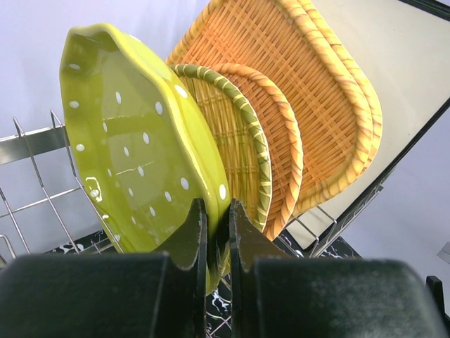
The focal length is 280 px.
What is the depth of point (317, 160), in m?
0.221
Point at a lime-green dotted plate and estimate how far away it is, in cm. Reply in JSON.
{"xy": [145, 153], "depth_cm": 18.8}
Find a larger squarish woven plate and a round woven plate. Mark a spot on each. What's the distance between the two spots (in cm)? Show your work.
Larger squarish woven plate: pixel (271, 36), depth ≈ 22.3 cm
Round woven plate: pixel (271, 105), depth ≈ 21.1 cm
Gap across the image ≈ 5.9 cm
Depth gap = 22.3 − 21.1 = 1.2 cm
Distance = √(gap across the image² + depth gap²) = √(5.9² + 1.2²) = 6.0 cm
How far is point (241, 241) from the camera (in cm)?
8.7
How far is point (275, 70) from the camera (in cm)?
23.0
